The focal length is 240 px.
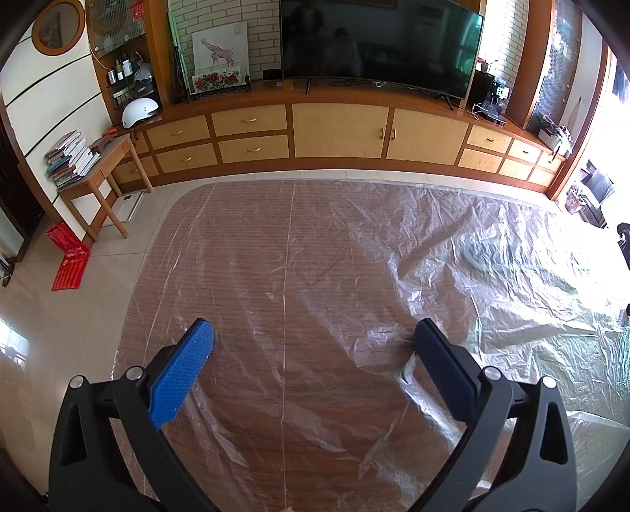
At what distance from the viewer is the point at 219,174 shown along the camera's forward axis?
142.8cm

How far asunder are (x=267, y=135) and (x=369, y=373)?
1.409m

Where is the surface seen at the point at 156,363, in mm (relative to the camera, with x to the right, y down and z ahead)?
(-59, 40, 71)

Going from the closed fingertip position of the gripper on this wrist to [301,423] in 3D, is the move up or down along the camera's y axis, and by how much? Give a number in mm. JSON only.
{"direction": "down", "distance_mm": 36}

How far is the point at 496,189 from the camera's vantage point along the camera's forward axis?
1.440m

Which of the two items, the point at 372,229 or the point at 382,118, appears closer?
the point at 372,229

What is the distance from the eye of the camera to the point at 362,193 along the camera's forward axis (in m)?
0.168

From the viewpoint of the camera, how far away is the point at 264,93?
1132 millimetres

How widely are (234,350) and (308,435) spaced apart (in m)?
0.052

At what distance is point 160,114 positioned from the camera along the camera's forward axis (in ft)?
3.710

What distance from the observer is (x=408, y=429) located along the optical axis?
0.082 meters

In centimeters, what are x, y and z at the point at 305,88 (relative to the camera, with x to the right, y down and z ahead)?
(-3.8, -97.3, 114.9)

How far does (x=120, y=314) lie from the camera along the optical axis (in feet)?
2.935

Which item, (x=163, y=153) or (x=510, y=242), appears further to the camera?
(x=163, y=153)

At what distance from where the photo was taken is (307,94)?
110.5 centimetres

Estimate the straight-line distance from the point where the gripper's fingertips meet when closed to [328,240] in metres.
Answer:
0.048

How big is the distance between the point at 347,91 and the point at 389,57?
365 millimetres

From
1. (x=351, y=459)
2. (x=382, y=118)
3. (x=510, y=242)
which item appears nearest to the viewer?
(x=351, y=459)

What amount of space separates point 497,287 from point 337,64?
1.480 meters

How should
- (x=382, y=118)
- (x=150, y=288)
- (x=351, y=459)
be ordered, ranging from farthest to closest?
(x=382, y=118) → (x=150, y=288) → (x=351, y=459)

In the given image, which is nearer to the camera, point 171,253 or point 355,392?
point 355,392

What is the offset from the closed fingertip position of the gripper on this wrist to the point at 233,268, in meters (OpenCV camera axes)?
(-0.044, -0.029, 0.000)

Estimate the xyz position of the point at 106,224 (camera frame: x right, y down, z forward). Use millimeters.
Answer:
(-1466, -233, 1243)

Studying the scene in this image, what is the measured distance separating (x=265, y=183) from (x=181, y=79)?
174.1 cm

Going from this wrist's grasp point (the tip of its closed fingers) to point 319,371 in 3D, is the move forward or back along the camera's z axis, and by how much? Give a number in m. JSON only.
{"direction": "back", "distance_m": 0.031}

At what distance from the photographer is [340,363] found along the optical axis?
102 millimetres

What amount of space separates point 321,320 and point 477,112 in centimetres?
187.2
